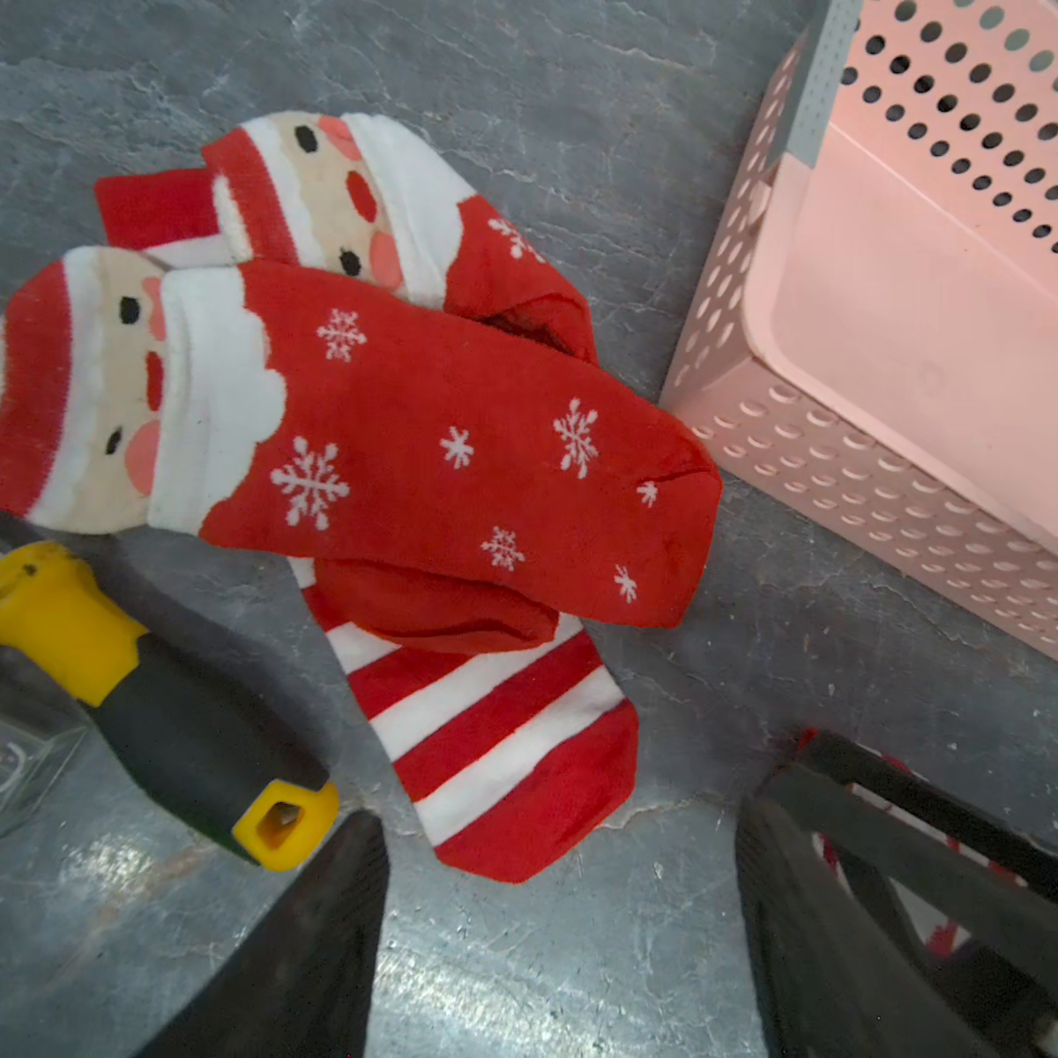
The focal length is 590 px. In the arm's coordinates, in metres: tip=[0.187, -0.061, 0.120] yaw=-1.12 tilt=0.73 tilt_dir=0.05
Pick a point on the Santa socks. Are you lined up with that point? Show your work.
Santa socks: pixel (435, 441)
Going straight down, the gripper lands at: (450, 741)
Gap right in the image ≈ -0.012 m
Gap up in the image ≈ 0.086 m
Image right, in the arm's axes = (cos(yaw), sin(yaw)) = (cos(-1.12), sin(-1.12)) = (0.436, -0.900)
Image up, in the arm's axes = (-sin(yaw), cos(yaw)) = (0.900, 0.436)
Move = gap right × image right + gap up × image up = -0.012 × (0.436, -0.900) + 0.086 × (0.900, 0.436) = (0.072, 0.048) m
Target = tip + move = (0.187, -0.061) + (0.072, 0.048) = (0.259, -0.013) m
Length of the move = √(0.072² + 0.048²) = 0.087 m
Lined up (within 0.02 m)? 0.087 ≥ 0.02, so no
